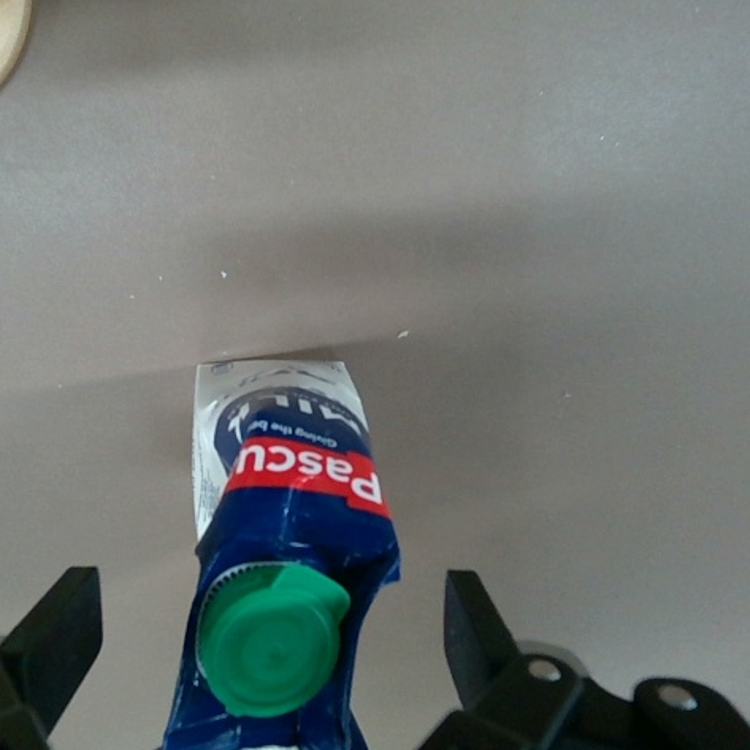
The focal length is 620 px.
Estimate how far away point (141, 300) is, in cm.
29.8
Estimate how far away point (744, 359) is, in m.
0.347
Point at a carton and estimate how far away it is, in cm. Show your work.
Location: (283, 514)
Edges: (197, 550), (401, 569)
Size in pixels = sqrt((401 - 197)^2 + (569 - 550)^2) = 205 px
Actual size ≈ 4.9 cm
Depth = focal length * actual size / size in pixels = 620 * 4.9 / 205 = 14.8 cm
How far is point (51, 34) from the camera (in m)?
0.263
